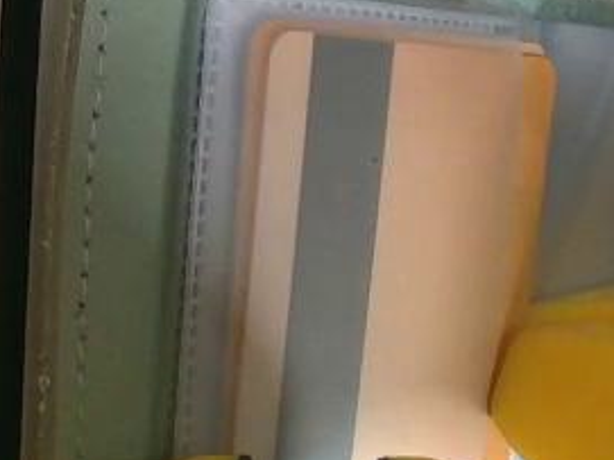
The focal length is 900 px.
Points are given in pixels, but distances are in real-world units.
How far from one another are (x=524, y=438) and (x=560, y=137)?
0.143ft

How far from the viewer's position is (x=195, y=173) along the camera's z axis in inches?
3.47

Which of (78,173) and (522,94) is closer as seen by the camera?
(78,173)

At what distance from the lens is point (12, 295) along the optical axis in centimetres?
8.4

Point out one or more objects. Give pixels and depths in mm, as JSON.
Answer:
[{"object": "grey-green card holder", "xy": [125, 189], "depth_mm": 86}, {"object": "tan-orange credit card", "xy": [420, 211], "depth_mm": 109}]

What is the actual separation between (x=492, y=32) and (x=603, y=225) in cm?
4.7

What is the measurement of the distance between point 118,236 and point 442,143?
1.68 inches

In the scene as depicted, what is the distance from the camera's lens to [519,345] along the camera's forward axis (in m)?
0.125

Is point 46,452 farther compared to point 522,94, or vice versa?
point 522,94

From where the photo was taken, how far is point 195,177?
0.088m

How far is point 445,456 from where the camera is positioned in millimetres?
123

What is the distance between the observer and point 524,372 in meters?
0.125

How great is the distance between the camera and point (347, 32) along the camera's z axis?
0.095 metres

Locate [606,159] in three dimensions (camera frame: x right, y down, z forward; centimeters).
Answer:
(4.8, -1.1, 14.3)

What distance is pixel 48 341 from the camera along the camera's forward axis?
0.086m

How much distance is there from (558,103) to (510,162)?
0.016 m

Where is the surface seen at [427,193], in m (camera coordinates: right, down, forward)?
(0.014, -0.004, 0.109)
